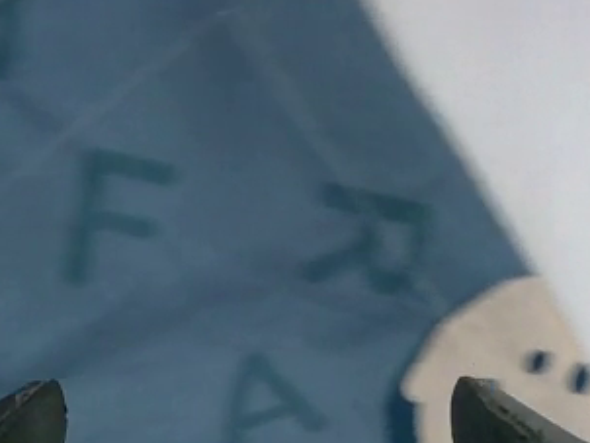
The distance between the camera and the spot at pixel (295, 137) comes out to 32.4 cm.
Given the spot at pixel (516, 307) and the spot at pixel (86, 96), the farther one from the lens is the spot at pixel (516, 307).
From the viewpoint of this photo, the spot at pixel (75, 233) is 29.8 cm away.
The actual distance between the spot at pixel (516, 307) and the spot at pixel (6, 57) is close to 25.6 cm.
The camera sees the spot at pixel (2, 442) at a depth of 10.9 cm.
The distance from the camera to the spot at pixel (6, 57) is 28.0 cm.
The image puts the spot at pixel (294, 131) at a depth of 32.3 cm.
